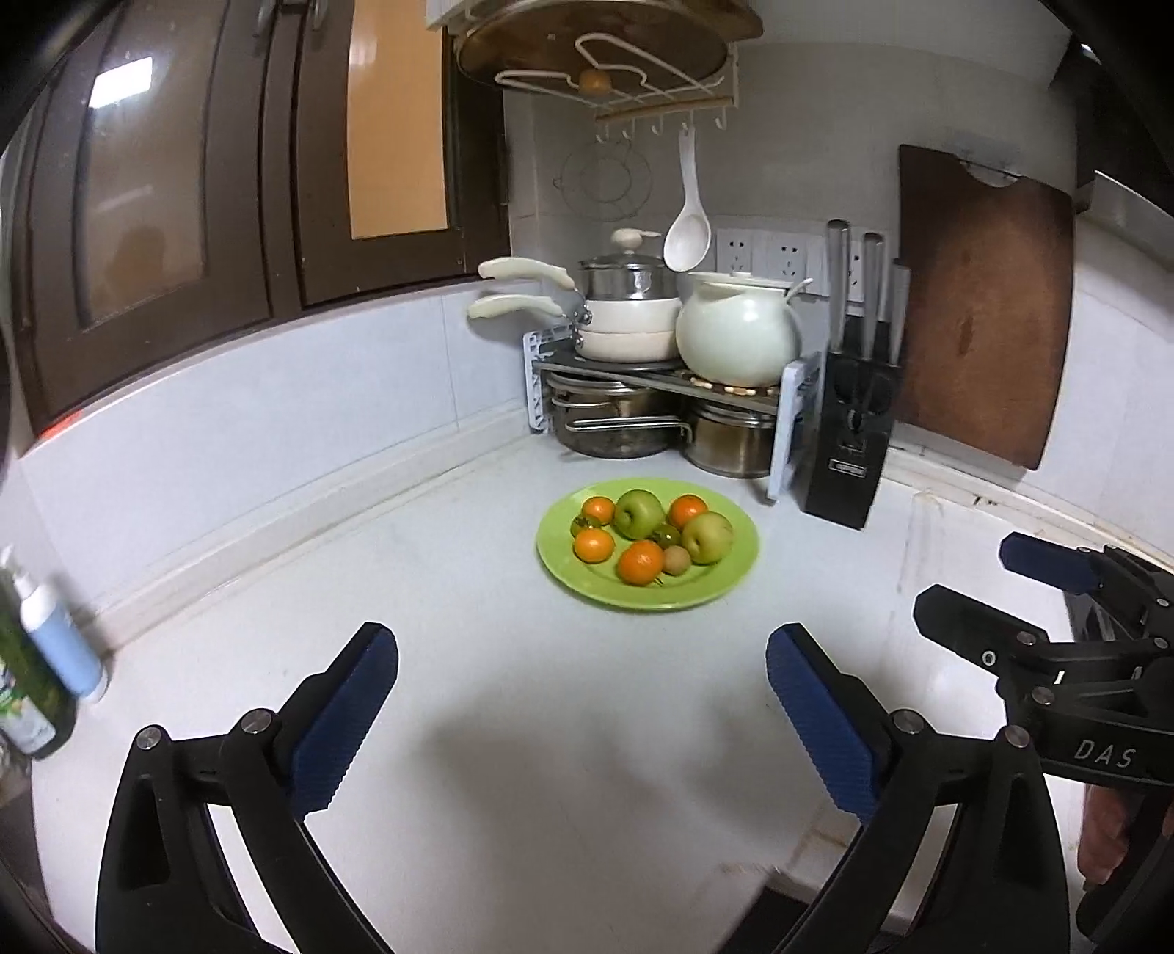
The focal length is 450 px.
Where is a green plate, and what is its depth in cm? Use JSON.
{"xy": [596, 581], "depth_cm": 39.7}
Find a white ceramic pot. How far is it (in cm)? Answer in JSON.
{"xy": [735, 326], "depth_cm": 44.8}
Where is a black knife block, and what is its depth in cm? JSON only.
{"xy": [837, 481], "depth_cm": 46.0}
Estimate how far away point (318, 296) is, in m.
0.469
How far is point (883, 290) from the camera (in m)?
0.315
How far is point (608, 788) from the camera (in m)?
0.239
